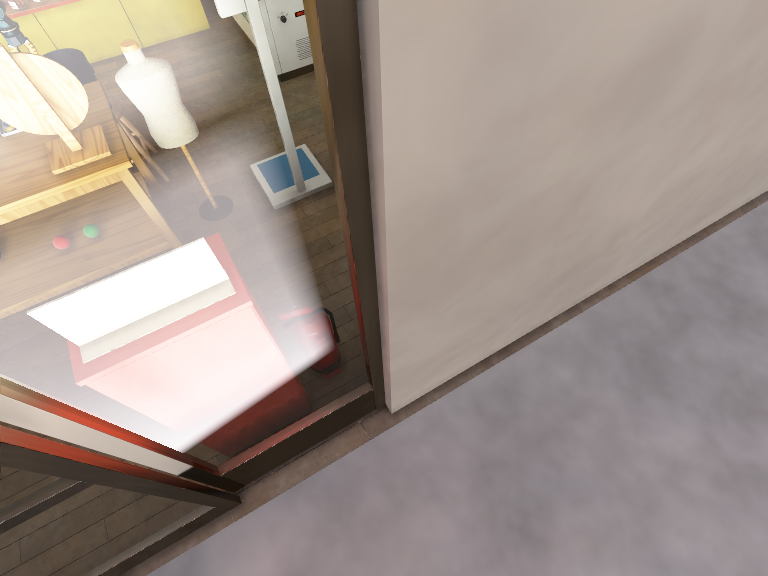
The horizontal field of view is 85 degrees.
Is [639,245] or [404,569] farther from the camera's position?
[639,245]

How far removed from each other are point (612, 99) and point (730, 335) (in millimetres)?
1754

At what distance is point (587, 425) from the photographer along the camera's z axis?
5.777 feet

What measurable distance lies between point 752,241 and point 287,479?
2.63 meters

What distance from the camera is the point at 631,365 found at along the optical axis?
189.3cm

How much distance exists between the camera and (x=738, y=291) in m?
2.08

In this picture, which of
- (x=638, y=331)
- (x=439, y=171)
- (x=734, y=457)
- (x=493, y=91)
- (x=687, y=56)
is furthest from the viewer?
(x=638, y=331)

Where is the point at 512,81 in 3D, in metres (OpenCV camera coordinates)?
(0.192, -0.308, 0.622)

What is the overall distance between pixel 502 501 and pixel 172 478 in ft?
3.89

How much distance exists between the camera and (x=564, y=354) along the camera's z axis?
192.8cm

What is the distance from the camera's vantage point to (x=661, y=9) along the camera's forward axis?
675mm

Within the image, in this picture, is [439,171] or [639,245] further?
[639,245]

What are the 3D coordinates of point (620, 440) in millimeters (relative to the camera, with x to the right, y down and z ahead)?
(979, 631, 1727)

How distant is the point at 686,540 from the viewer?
5.050 ft

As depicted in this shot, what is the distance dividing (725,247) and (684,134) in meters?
1.50

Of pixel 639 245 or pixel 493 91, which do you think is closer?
pixel 493 91

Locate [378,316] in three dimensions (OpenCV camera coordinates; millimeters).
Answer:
(-15, 76, 1117)

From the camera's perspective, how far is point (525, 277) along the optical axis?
1.34 meters

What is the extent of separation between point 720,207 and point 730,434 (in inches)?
43.52

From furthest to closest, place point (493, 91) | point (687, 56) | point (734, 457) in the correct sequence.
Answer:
point (734, 457) → point (687, 56) → point (493, 91)

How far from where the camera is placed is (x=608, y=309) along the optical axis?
2044mm

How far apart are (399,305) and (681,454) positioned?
1494 mm

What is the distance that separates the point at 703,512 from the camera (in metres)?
1.58
